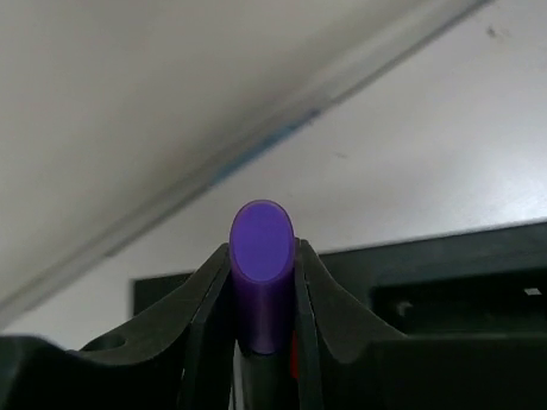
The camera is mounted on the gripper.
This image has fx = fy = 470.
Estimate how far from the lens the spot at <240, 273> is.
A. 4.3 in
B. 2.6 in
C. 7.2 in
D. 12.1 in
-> A
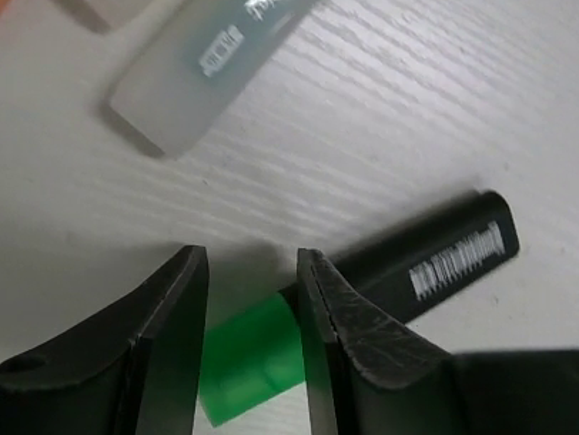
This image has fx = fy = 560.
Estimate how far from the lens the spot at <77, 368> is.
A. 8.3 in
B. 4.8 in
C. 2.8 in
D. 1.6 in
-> C
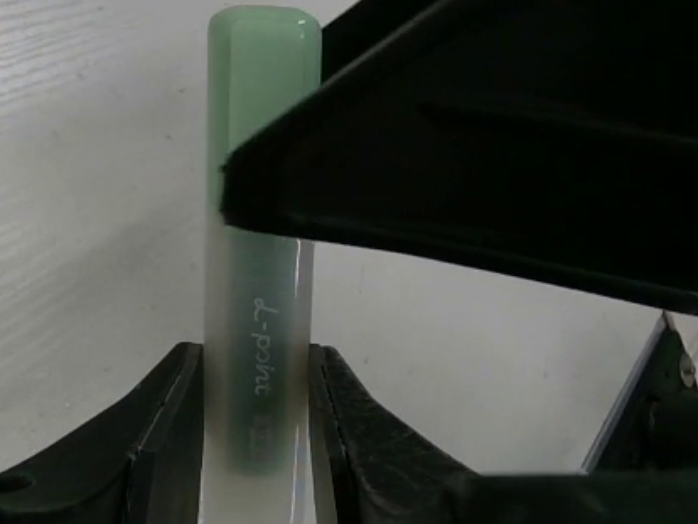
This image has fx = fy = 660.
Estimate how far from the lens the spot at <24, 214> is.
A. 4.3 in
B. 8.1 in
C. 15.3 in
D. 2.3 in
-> B
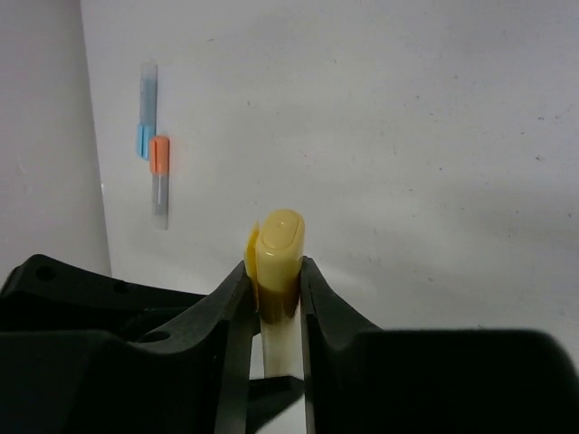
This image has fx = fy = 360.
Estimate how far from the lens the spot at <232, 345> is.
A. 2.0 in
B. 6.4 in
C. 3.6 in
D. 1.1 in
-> C
